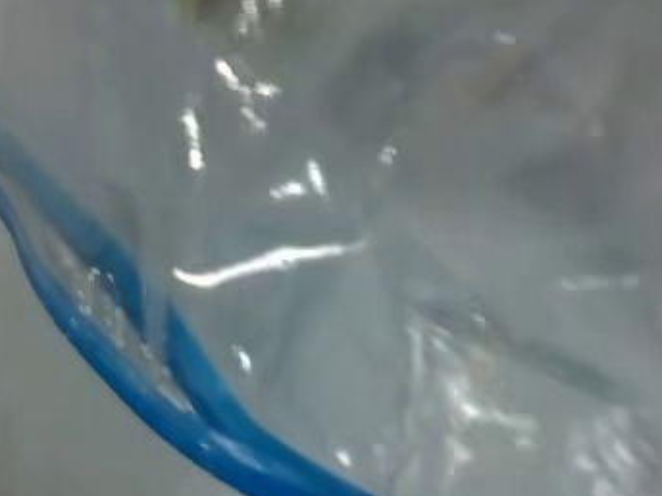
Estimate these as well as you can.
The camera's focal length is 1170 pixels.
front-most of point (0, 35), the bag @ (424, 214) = bag @ (424, 214)
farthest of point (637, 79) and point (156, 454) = point (156, 454)
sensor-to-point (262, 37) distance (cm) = 27.7
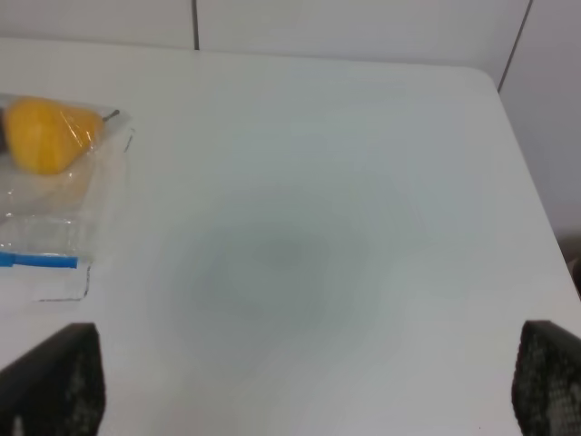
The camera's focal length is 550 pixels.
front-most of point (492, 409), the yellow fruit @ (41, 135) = point (492, 409)
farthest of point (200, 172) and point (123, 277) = point (200, 172)
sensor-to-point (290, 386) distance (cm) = 40.8
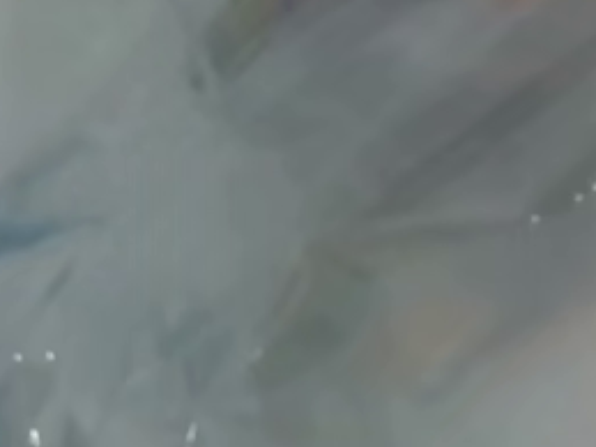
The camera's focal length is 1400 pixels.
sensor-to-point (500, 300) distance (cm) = 30.2
